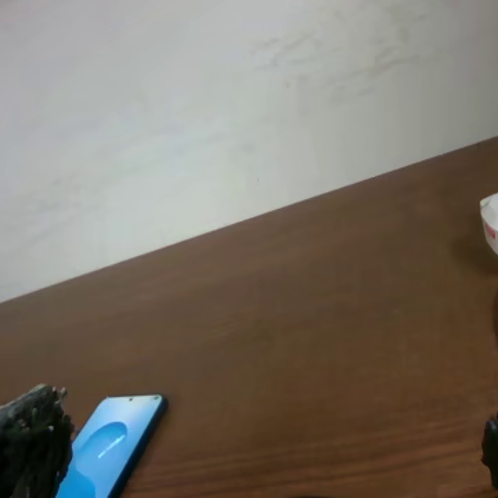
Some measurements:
How far does the hand have to reach forward to get level with the phone at (112, 440)? (in m) Format: JSON
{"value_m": 0.184}

Can you confirm the phone at (112, 440) lies to the right of the end effector? Format: JSON
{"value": false}

Looking at the wrist feed, should the fingers be moved up or down to point at the phone at (112, 440)? Format: JSON
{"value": "down"}

